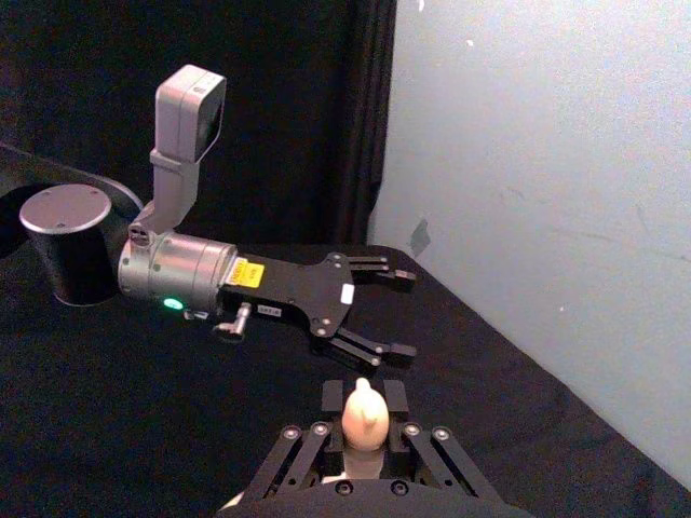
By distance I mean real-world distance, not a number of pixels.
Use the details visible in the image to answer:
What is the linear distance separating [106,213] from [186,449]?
192 mm

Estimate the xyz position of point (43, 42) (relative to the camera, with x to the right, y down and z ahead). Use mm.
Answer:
(-488, -354, 688)

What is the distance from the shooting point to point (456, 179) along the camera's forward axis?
674mm

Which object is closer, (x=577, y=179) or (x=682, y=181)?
(x=682, y=181)

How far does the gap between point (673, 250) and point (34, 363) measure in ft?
1.960

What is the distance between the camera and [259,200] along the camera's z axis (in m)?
0.911

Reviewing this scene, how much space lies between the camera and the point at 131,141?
2.569ft

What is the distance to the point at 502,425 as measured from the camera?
1.314ft

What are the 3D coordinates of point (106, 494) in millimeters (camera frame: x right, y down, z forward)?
(-162, 161, 288)

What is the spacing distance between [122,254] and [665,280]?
1.482ft

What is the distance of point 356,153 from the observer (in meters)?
0.912

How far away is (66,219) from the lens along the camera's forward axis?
296mm

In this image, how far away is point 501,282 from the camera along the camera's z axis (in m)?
0.579

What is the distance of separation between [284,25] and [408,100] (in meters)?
0.278

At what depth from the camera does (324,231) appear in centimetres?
99.1

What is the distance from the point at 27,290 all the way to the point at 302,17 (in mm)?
664

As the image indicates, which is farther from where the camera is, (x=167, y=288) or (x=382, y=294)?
(x=382, y=294)

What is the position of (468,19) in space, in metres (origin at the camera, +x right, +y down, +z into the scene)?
(0.188, -0.361, 0.635)

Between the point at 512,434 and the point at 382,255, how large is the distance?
1.523ft

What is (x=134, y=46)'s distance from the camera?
733mm

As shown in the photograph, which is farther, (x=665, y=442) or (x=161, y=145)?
(x=665, y=442)

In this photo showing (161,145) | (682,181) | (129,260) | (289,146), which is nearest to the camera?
(161,145)

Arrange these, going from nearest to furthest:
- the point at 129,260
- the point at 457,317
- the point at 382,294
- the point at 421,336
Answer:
the point at 129,260
the point at 421,336
the point at 457,317
the point at 382,294
